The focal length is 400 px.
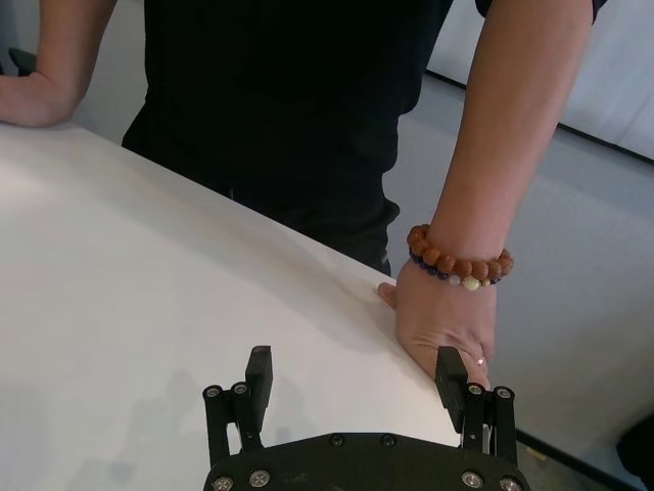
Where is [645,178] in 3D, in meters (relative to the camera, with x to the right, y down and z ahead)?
(0.836, -0.182, 1.048)

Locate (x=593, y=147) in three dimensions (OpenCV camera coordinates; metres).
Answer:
(0.705, -0.265, 1.057)

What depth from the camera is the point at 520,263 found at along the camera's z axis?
1.24 meters

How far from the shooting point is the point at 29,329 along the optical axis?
0.783 feet

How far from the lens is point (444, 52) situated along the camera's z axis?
1.07 metres

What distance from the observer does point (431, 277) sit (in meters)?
0.33

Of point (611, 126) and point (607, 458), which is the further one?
point (607, 458)

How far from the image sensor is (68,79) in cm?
48.2

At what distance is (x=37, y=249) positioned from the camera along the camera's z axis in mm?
299

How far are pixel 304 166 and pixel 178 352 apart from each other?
0.29 meters

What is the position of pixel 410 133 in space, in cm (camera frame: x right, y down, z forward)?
(24.2, -33.2, 117.0)

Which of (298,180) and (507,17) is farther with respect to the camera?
(298,180)

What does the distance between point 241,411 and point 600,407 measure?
1.60 m

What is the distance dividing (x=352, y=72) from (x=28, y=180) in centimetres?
33.4

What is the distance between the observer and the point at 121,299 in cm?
28.7

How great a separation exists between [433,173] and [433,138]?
0.10 meters

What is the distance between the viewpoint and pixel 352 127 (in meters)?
0.47

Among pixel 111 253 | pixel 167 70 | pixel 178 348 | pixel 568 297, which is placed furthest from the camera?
pixel 568 297

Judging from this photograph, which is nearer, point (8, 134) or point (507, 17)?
point (507, 17)

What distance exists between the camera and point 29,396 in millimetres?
205

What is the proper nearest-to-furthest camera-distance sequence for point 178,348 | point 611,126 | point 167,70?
point 178,348, point 167,70, point 611,126

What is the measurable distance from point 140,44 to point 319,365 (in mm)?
1409

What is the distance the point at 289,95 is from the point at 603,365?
4.473ft
